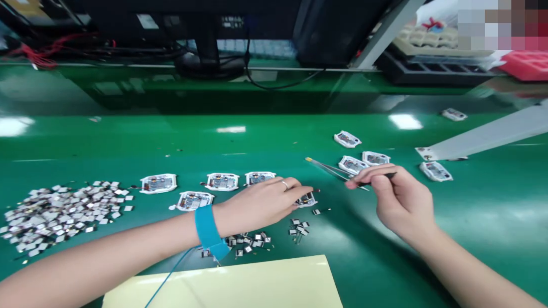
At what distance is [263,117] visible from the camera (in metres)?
0.740

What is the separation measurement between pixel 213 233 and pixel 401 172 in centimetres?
21.6

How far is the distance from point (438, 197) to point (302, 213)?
251mm

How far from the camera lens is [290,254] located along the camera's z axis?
0.195 m

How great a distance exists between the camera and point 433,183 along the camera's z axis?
32.4 cm

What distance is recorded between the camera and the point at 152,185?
0.701 feet

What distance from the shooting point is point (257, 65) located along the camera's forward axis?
0.534m

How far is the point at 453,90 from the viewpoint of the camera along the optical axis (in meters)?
0.574

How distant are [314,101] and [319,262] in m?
0.721

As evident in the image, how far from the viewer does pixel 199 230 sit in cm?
13.8

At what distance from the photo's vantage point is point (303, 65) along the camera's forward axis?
1.750 feet

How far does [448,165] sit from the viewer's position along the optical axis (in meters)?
0.363

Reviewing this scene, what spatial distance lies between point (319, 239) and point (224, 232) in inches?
5.63

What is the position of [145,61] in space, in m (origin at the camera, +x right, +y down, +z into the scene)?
(-0.351, -0.332, 0.412)

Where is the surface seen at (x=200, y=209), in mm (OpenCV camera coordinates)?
(-83, 84, 160)

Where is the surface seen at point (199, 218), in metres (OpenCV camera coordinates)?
(-0.079, 0.091, 0.147)
